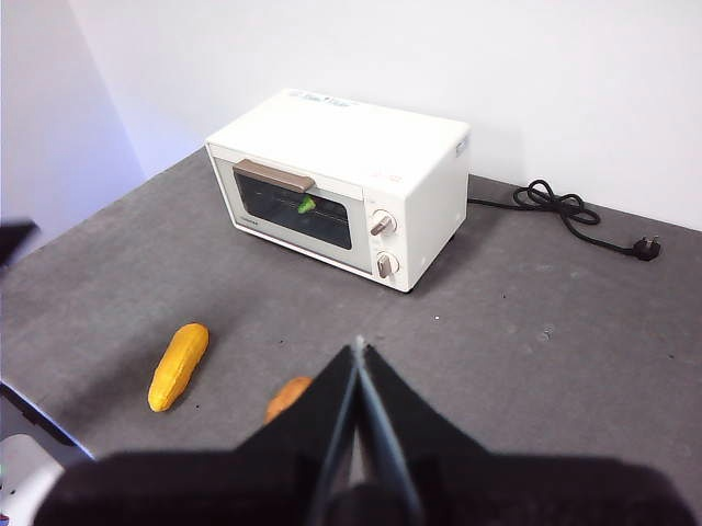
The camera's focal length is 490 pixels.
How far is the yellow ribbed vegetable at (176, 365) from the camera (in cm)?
64.0
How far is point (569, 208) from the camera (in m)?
0.870
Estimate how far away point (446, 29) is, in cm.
82.3
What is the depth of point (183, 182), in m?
1.056
